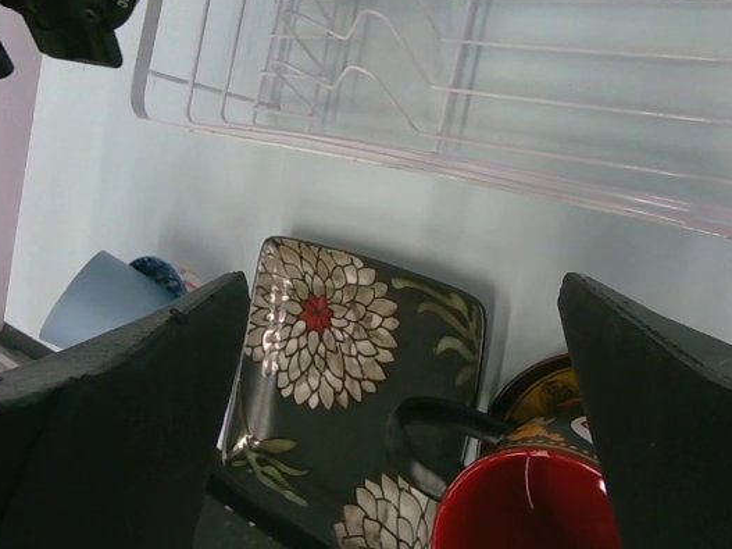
### Suppose someone pokes the rack at [616, 47] so it slides left in the picture; does it go away from the centre or toward the centre of the frame?
[A] toward the centre
[B] away from the centre
A

### To drop the rack at [616, 47] out of the shot soonest, which way should the camera pan, left or right?
[A] right
[B] left
B

### When the cup at [532, 494] is dragged toward the photo's centre, which side of it leads, right or left?
[A] left
[B] right
A

